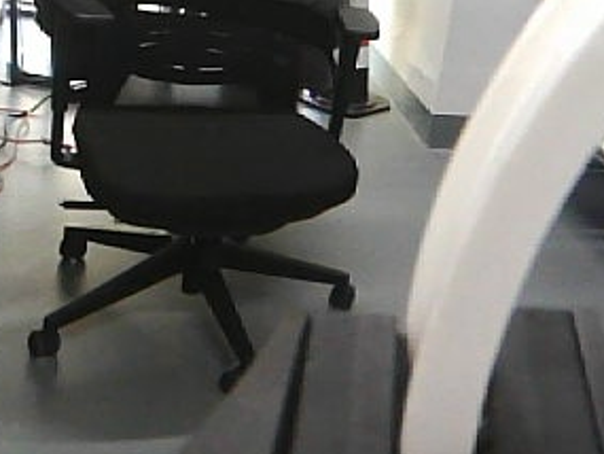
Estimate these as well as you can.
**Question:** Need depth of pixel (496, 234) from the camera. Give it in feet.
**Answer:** 0.3 ft

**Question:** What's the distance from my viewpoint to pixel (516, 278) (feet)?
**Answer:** 0.3 ft

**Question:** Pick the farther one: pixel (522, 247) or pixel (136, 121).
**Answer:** Pixel (136, 121)

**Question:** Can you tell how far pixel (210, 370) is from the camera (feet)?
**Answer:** 6.7 ft

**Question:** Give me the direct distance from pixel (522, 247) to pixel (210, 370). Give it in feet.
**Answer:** 6.6 ft

